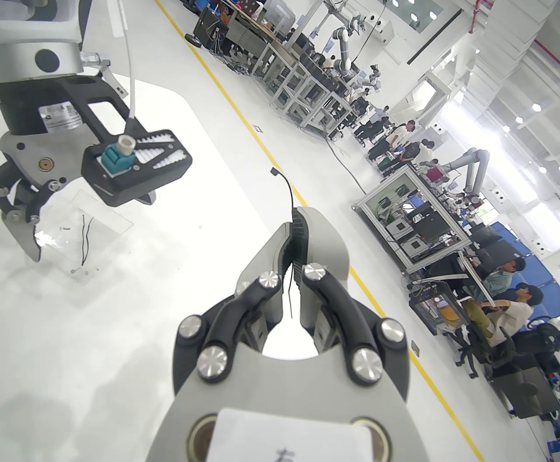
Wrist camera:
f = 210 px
[request] How much more distant from the viewpoint is pixel (232, 90) than pixel (290, 344) (m)? Leave out the unit.
[reply] 2.62
[request] How much more distant from the viewpoint is pixel (383, 50) than pixel (288, 127) (m)? Leave out the unit.
[reply] 1.16
[request] How much more distant from the viewpoint is pixel (335, 106) than pixel (271, 149) (m)? Leave out the unit.
[reply] 1.60
[request] At what distance from the camera does pixel (162, 19) appear (m)? Leave out the unit.
[reply] 3.08
[request] Between pixel (288, 127) and pixel (232, 90), how far is it (m)? Leave out the unit.
[reply] 1.07
[request] Pixel (290, 344) from pixel (335, 106), distance (m)? Leave out the unit.
[reply] 4.77
